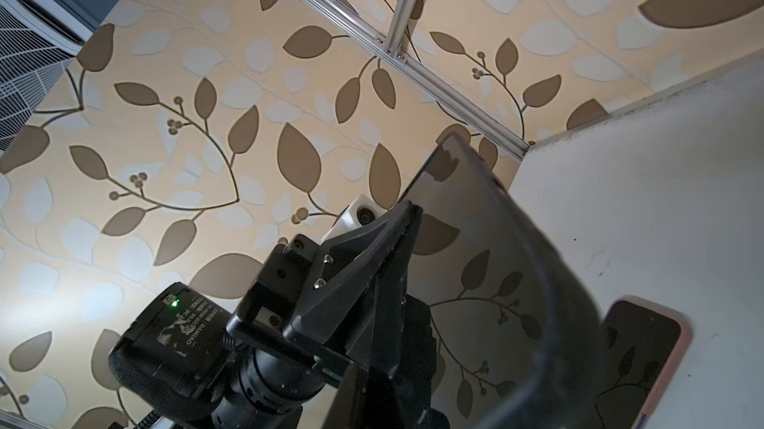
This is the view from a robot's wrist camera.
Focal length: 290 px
Query: The pink-cased phone is on the left or the right of the end effector? Tell me briefly.
Result: For the pink-cased phone, it's right.
Query: how far till the fingertips are even with the pink-cased phone
Tell me briefly.
Result: Still 11 centimetres.
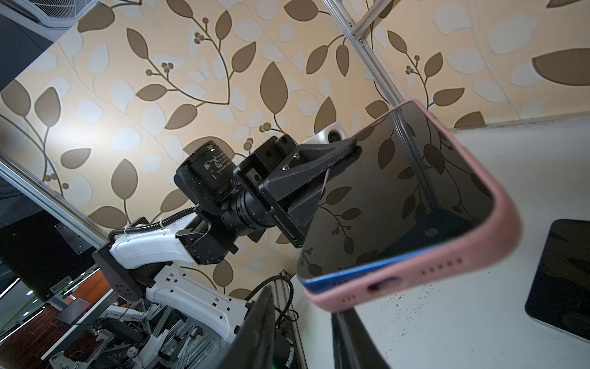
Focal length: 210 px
Query: The pink phone case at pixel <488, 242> is on the left or the right of the end effector? Tell me briefly.
Result: For the pink phone case, it's right.
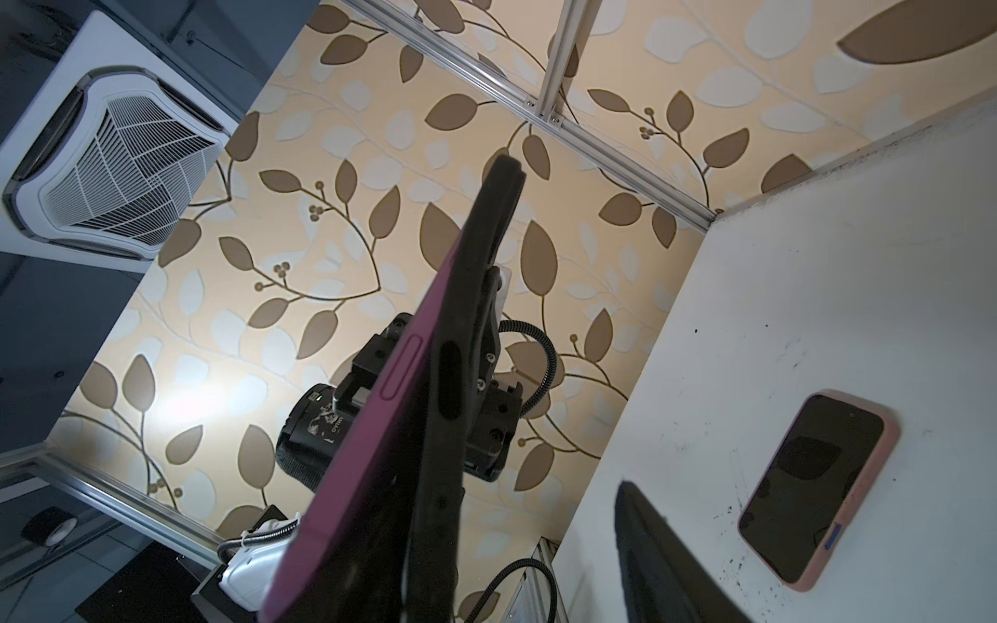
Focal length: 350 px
Query: The pink-rimmed phone at pixel <843, 435> is on the left or the right of the end effector? Tell me briefly.
Result: For the pink-rimmed phone at pixel <843, 435>, it's right.
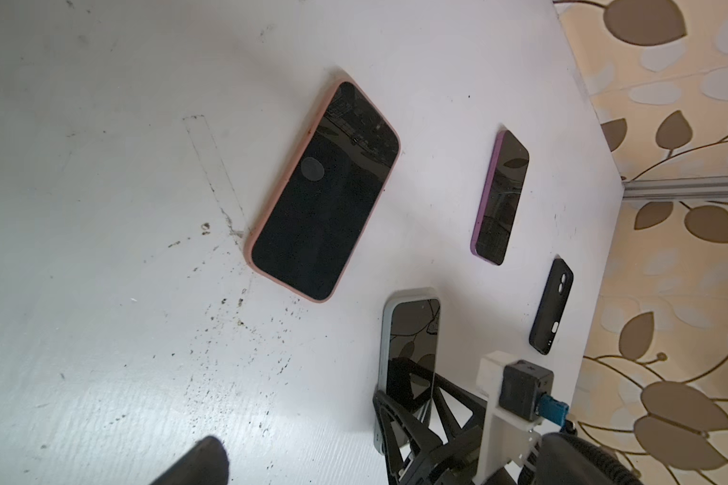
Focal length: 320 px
Query: The purple phone at pixel <509, 162> is on the left or the right of the end effector? Tell me briefly.
Result: For the purple phone at pixel <509, 162>, it's right.
